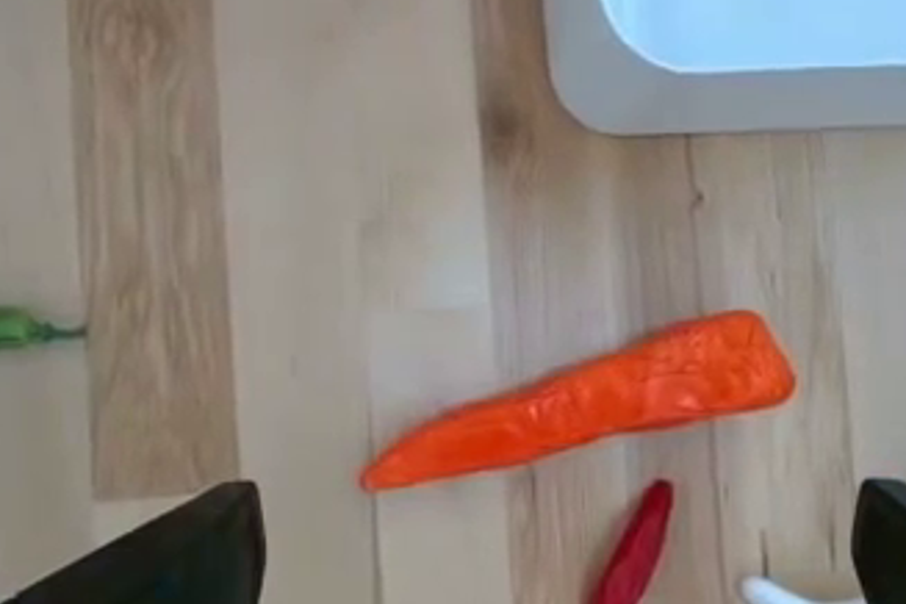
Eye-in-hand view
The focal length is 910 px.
Straight-line distance, gripper fingertips to the carrot near (583,400)?
(A) 12.3 cm (B) 28.2 cm (C) 18.6 cm
-> (C) 18.6 cm
